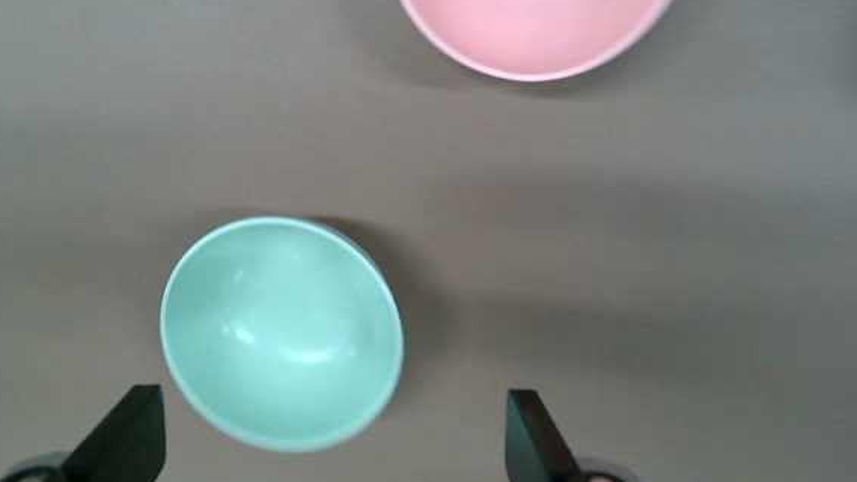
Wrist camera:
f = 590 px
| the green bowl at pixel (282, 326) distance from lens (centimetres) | 36.0 |
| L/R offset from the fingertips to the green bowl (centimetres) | left by 4.7 |
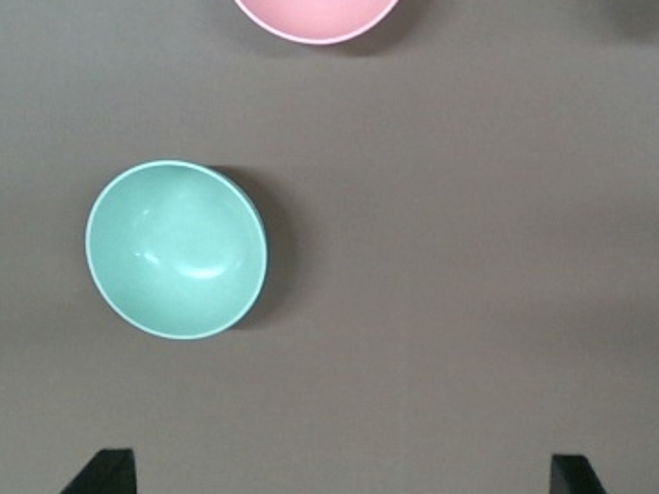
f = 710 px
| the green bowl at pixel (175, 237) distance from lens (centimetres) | 55.5 |
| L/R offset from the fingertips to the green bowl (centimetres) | left by 15.9 |
